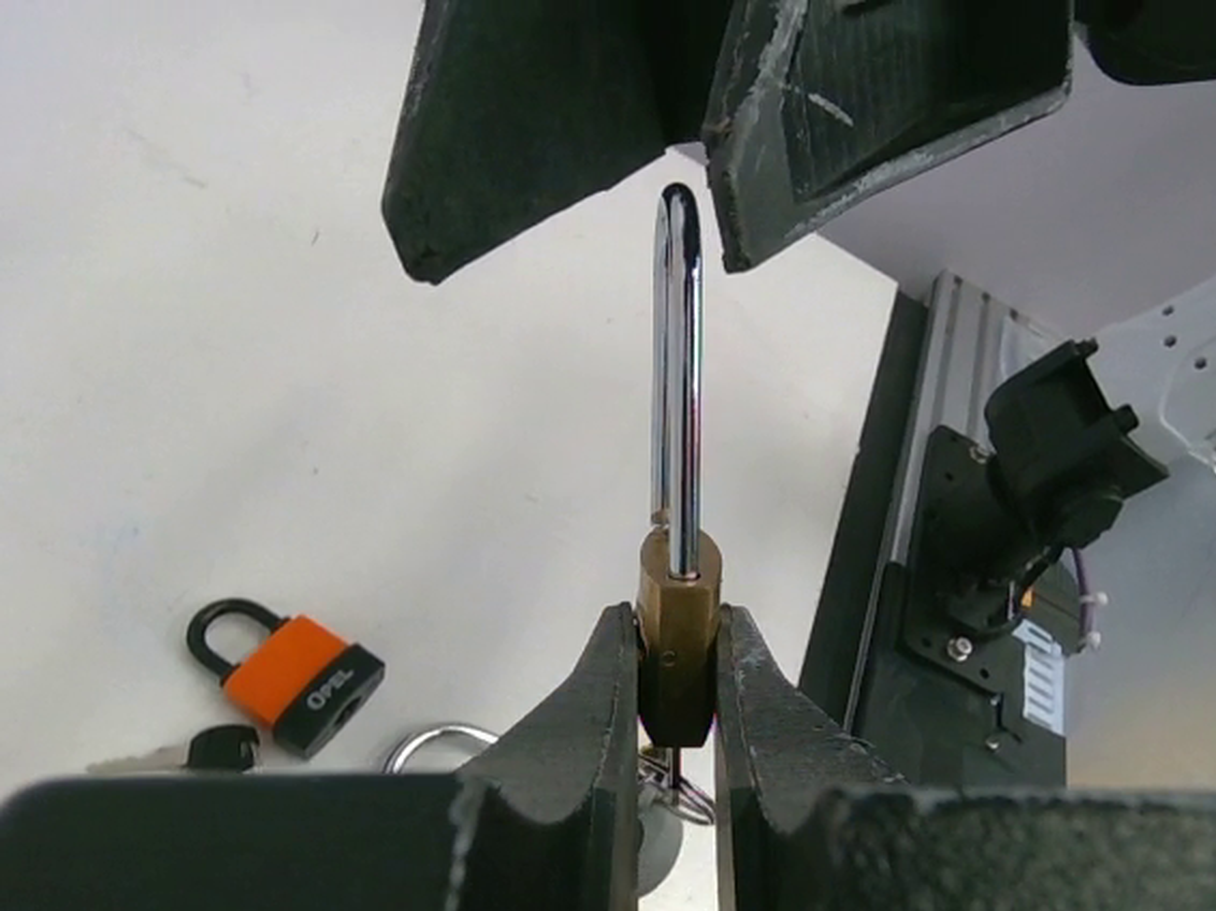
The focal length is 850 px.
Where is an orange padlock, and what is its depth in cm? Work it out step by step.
Pixel: (304, 667)
Opposite edges: (220, 599), (347, 719)
Apparent span = √((347 − 220)² + (719 − 599)²) = 175 px
True span ≈ 7.2 cm
Distance from the camera = focal length × true span ÷ apparent span = 850 × 7.2 ÷ 175 = 35.0 cm
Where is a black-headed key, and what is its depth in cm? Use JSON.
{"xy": [187, 748], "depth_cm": 31.1}
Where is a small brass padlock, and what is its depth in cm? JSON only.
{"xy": [684, 598], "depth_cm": 12.5}
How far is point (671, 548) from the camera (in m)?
0.123
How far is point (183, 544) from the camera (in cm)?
35.1
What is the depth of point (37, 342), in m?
0.372
